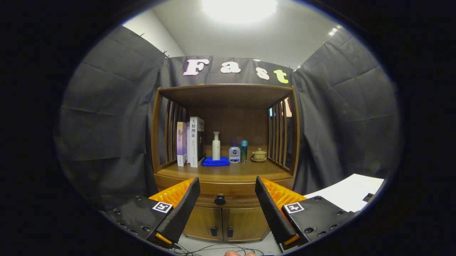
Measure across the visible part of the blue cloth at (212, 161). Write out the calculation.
Actual size ≈ 12.5 cm
Opposite edges: (203, 161), (228, 161)
Size in the image = 228 - 203 = 25 px
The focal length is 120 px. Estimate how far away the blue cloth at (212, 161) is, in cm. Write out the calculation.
Distance = focal length · actual size / size in the image = 120 · 12.5 / 25 = 60.0 cm
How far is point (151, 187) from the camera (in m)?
0.747
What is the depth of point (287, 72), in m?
1.533
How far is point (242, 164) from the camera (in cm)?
57.3
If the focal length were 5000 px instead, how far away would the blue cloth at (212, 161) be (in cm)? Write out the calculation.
Distance = focal length · actual size / size in the image = 5000 · 12.5 / 25 = 2500.0 cm
